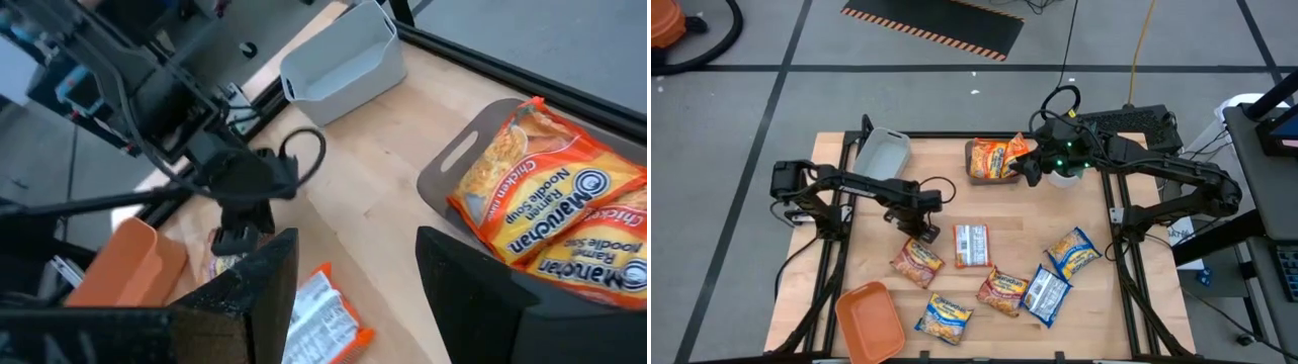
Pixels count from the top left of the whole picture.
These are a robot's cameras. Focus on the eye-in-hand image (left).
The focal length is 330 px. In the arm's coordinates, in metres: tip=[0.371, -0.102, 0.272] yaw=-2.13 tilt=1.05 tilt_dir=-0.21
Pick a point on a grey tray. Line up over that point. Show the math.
Grey tray: at (454, 171)
Spot straight below the gripper: (485, 346)
Error right in the image ≈ 0.018 m, after correcting for the viewing angle (in raw pixels, the point is left of the landing spot)
Error up in the image ≈ 0.168 m
Image right, in the arm's axes = (cos(yaw), sin(yaw)) = (cos(-2.13), sin(-2.13)) = (-0.531, -0.848)
Image up, in the arm's axes = (-sin(yaw), cos(yaw)) = (0.848, -0.531)
Move = error right × image right + error up × image up = 0.018 × (-0.531, -0.848) + 0.168 × (0.848, -0.531) = (0.133, -0.104) m
Goal = tip + move = (0.371, -0.102) + (0.133, -0.104) = (0.504, -0.206) m
Length of the move = √(0.133² + (-0.104)²) = 0.169 m
Already lined up (within 0.02 m)? 0.169 ≥ 0.02, so no
